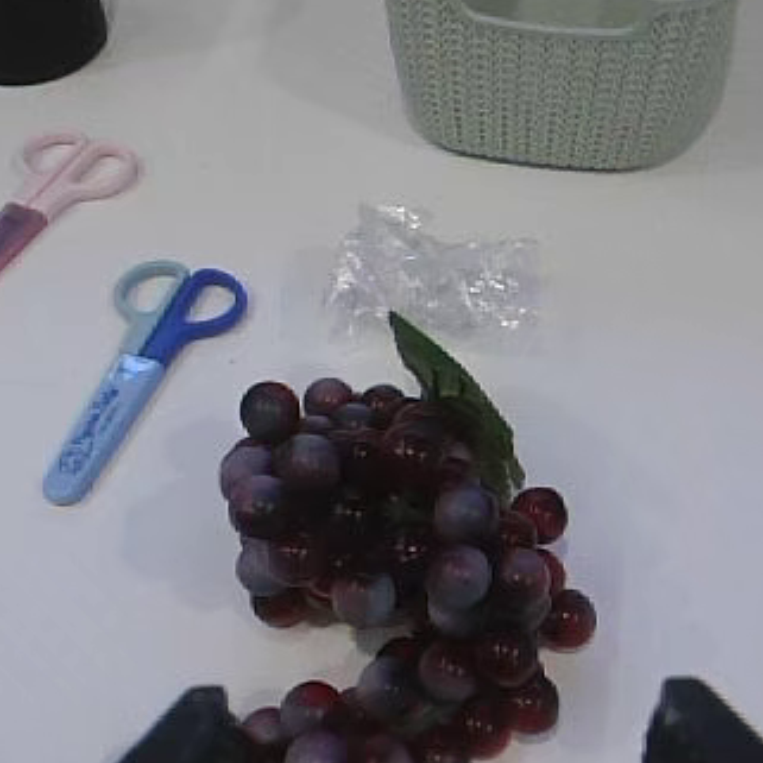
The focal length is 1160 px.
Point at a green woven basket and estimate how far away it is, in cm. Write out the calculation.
Pixel: (564, 39)
Endpoints: (395, 58), (730, 58)
Apparent size = 730 - 395 = 335 px
Real size ≈ 14.2 cm
Distance from the camera = focal length * real size / apparent size = 1160 * 14.2 / 335 = 49.2 cm
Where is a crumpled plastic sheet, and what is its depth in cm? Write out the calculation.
Pixel: (436, 272)
Endpoints: (336, 263), (535, 281)
Apparent size = sqrt((535 - 336)^2 + (281 - 263)^2) = 200 px
Real size ≈ 8.4 cm
Distance from the camera = focal length * real size / apparent size = 1160 * 8.4 / 200 = 48.7 cm
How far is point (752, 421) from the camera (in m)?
0.440
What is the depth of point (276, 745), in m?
0.342
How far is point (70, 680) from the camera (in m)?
0.371
